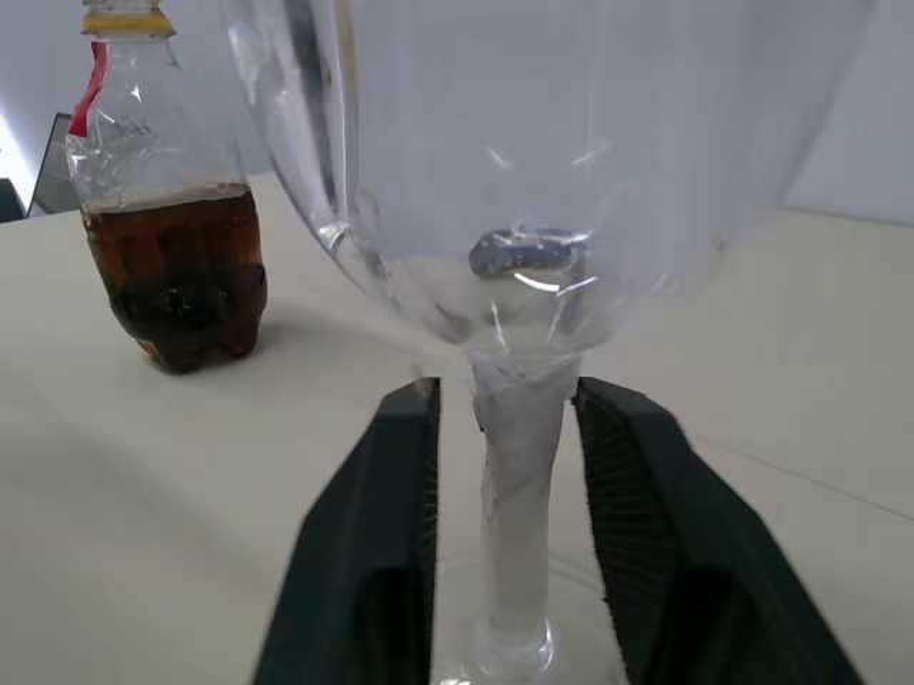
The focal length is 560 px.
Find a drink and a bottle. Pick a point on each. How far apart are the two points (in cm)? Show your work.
Drink: at (179, 264), depth ≈ 26.7 cm
Bottle: at (166, 200), depth ≈ 25.9 cm
Difference in the image plane ≈ 2.9 cm
Depth difference = 26.7 − 25.9 = 0.8 cm
Distance = √(difference in the image plane² + depth difference²) = √(2.9² + 0.8²) = 3.0 cm
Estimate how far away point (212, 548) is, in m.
0.18
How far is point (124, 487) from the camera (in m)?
0.21
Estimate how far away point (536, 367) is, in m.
0.08
